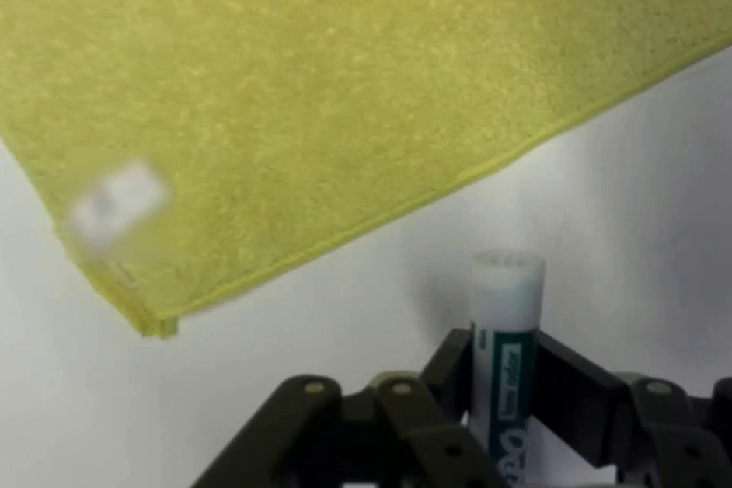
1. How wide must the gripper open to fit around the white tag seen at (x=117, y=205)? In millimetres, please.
I'd put it at 22 mm.
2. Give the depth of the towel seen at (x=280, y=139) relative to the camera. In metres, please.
I'd estimate 0.20 m.
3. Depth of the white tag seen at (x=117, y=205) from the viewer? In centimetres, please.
20 cm or so.
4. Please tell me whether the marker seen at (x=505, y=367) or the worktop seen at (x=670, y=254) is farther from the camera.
Farther: the worktop
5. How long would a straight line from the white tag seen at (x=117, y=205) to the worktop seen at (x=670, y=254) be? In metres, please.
Best guess: 0.20 m.
